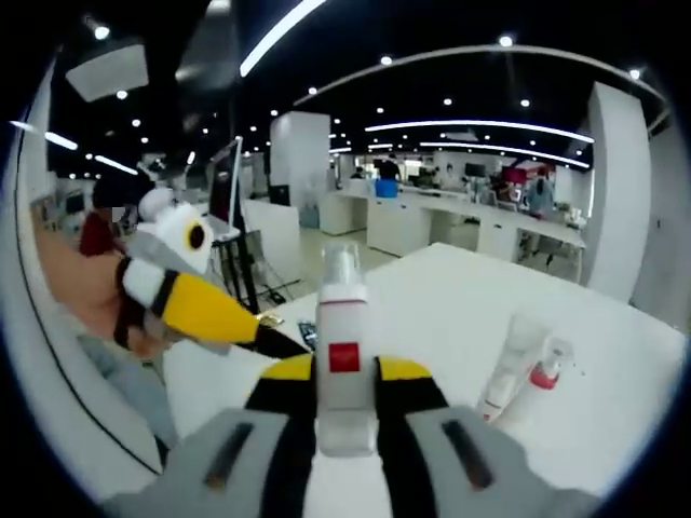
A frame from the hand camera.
more remote of the surface at (355, 303) and the surface at (299, 202):
the surface at (299, 202)
depth of the surface at (493, 358):
1.1 feet
closest between the surface at (430, 407) and the surface at (327, 83):
the surface at (430, 407)
farther object (the surface at (415, 145) | the surface at (343, 192)):
the surface at (415, 145)
dist the surface at (430, 407) to the surface at (355, 303):
0.2 feet
